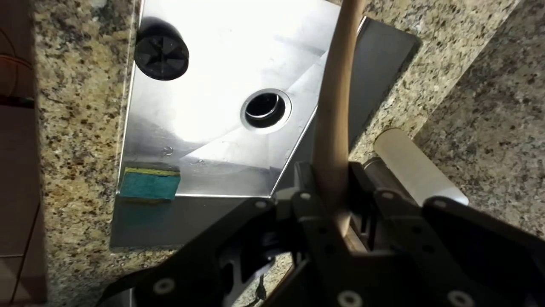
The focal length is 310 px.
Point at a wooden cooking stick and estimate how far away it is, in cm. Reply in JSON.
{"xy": [333, 115], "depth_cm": 16.8}
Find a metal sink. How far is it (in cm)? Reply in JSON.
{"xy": [200, 98], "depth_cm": 60.0}
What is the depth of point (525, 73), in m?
0.461
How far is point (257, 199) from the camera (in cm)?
12.1
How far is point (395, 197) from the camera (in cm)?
12.8
